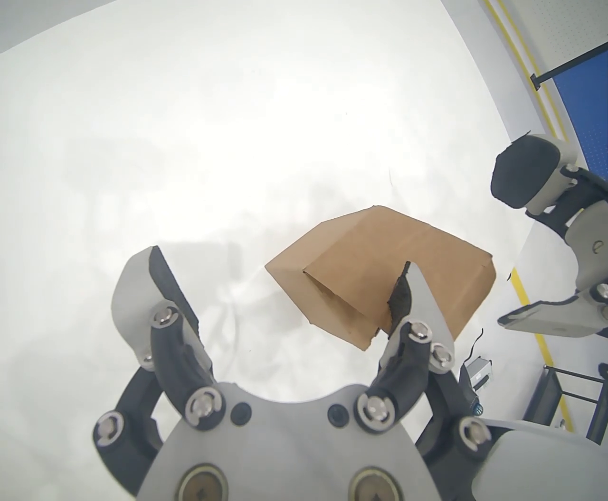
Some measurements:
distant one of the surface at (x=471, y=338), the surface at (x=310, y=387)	surface at (x=471, y=338)
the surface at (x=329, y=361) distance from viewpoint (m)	0.243
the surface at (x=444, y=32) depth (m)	0.353
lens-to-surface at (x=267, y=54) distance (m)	0.222
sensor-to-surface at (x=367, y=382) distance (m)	0.264
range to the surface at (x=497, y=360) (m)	1.353
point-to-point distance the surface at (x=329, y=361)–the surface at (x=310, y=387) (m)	0.032
